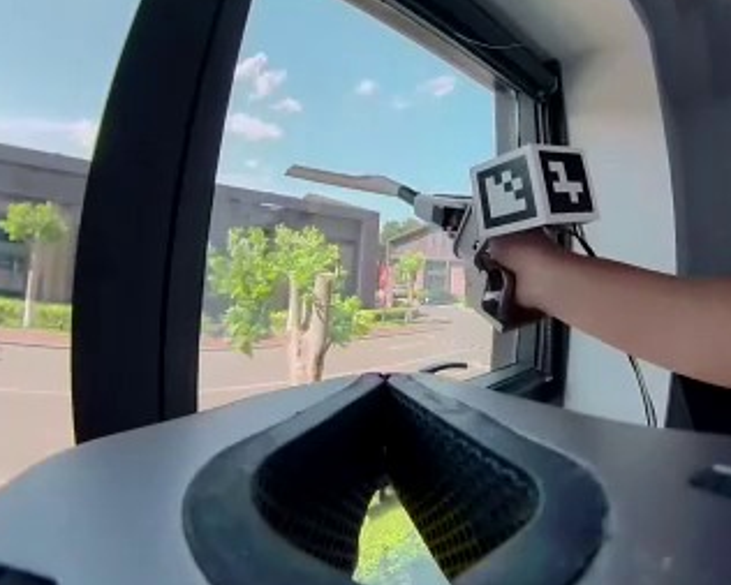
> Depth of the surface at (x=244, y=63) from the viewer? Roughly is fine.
39 cm.
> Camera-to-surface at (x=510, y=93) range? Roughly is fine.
81 cm.
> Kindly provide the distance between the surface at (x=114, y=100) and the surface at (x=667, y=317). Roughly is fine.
51 cm.
